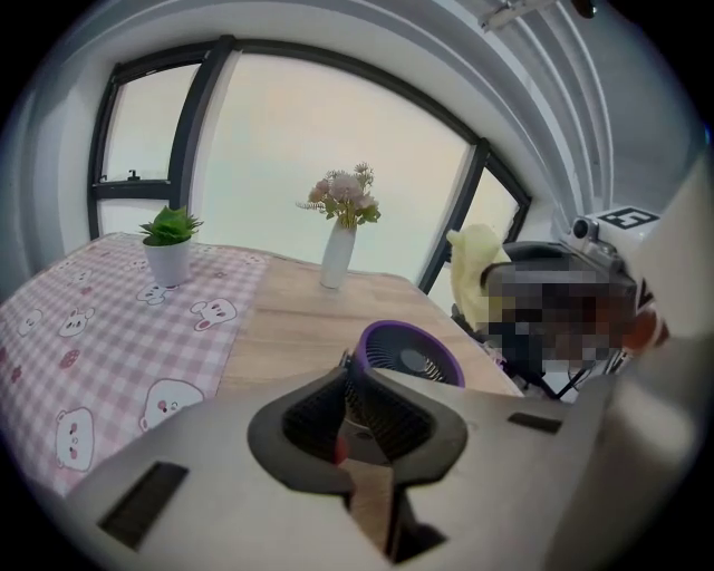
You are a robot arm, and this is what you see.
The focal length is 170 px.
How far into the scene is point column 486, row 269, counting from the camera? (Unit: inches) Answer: approximately 4.2 inches
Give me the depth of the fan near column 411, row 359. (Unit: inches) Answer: approximately 8.0 inches
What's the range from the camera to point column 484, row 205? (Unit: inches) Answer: approximately 42.9 inches
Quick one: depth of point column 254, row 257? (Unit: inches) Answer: approximately 19.7 inches
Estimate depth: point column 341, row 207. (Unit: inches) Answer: approximately 14.7 inches
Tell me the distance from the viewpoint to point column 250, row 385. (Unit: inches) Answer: approximately 7.0 inches
